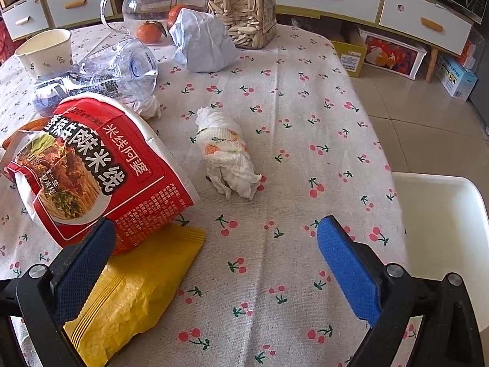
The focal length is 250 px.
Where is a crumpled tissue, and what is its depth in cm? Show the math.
Position in the image: (230, 153)
Opposite edges: (204, 163), (245, 144)
Apparent size = √((245 − 204)² + (163 − 144)²) = 45 px
Actual size ≈ 3.3 cm
Distance from the camera = focal length × actual size ÷ apparent size = 250 × 3.3 ÷ 45 = 18.3 cm
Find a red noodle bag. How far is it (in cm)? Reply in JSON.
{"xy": [97, 170], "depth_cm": 12.7}
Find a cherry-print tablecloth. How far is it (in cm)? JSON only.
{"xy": [298, 137], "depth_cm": 21.6}
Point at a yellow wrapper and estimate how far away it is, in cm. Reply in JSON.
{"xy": [137, 294], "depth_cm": 12.3}
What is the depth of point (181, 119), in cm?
24.0
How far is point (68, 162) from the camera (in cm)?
12.2
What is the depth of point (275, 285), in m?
0.137
